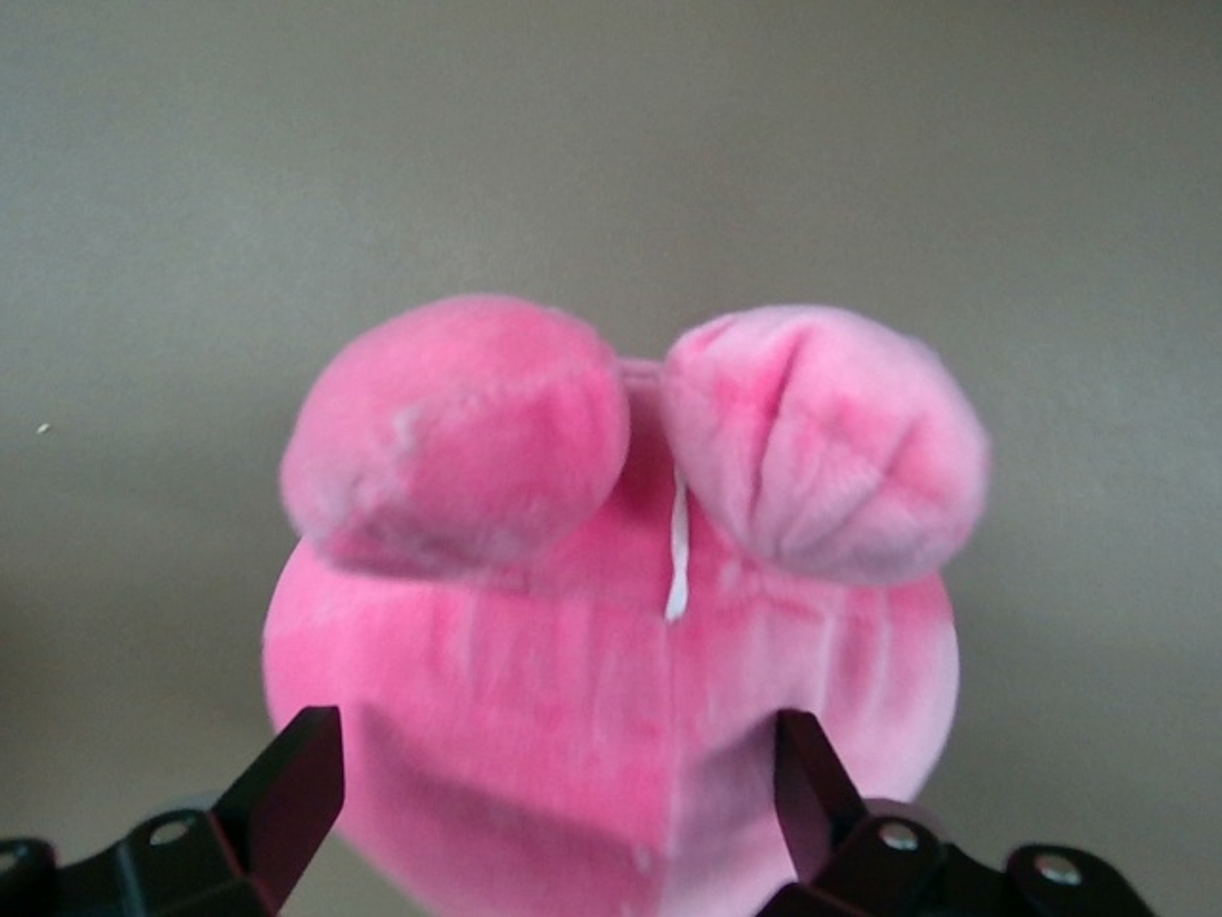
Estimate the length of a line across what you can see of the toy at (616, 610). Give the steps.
Actual size ≈ 15.6 cm
Edges: (274, 600), (952, 621)
Size in the image = √((952 − 274)² + (621 − 600)²) = 678 px
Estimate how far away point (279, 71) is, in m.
0.267
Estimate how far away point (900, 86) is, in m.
0.266
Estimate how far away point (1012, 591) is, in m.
0.270
